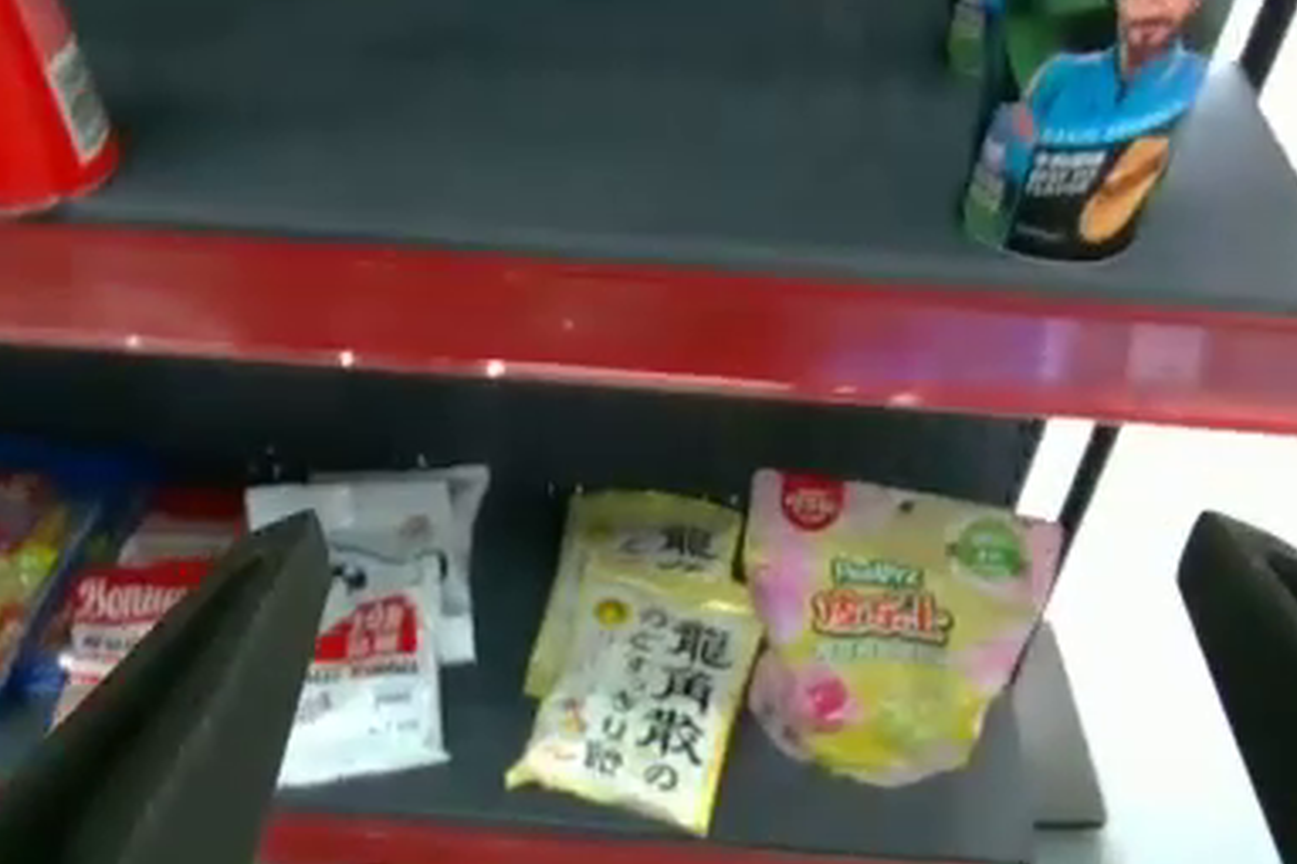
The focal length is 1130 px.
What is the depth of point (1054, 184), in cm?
35.5
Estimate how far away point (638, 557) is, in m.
0.81
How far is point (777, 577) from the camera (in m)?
0.66
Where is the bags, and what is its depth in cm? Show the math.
Position in the image: (655, 675)
Endpoints: (565, 667), (734, 714)
Size in pixels = sqrt((734 - 565)^2 + (714 - 667)^2) = 175 px
Real size: about 11.7 cm
Distance = focal length * real size / size in pixels = 1130 * 11.7 / 175 = 75.5 cm
